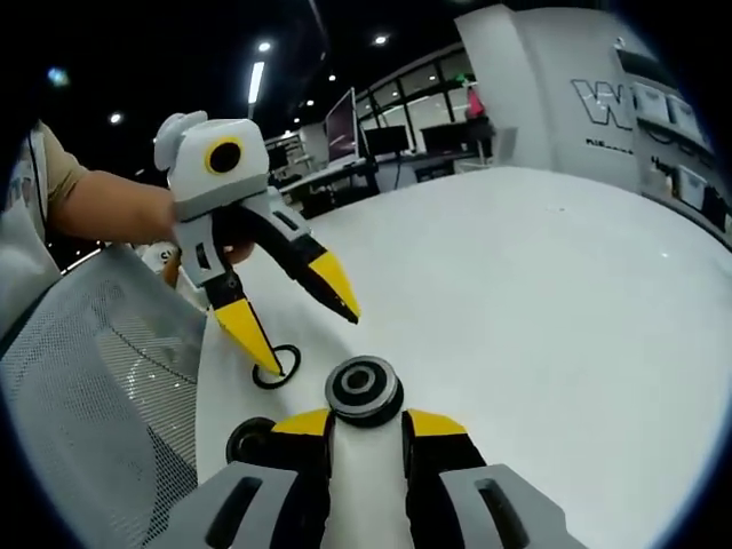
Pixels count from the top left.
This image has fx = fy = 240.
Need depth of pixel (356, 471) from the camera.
0.100 metres
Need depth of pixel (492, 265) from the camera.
0.230 metres
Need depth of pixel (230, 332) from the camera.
0.114 metres
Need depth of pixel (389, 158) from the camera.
2.308 metres
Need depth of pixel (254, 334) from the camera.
0.118 metres
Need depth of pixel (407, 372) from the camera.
0.150 metres
